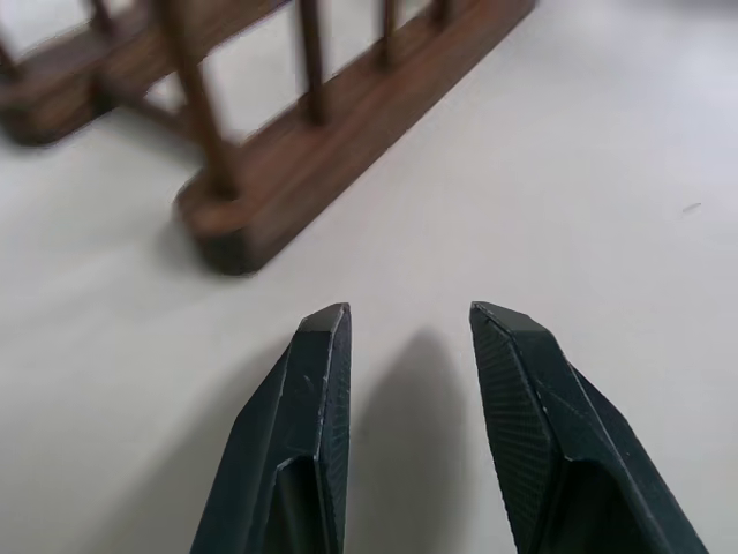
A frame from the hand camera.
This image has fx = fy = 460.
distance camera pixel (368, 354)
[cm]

11.7

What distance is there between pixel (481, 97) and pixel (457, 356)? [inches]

5.0

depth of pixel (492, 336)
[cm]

8.4

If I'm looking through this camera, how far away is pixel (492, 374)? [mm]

83

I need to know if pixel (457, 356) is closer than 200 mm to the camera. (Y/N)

Y.

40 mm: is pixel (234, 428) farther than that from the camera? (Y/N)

Y.

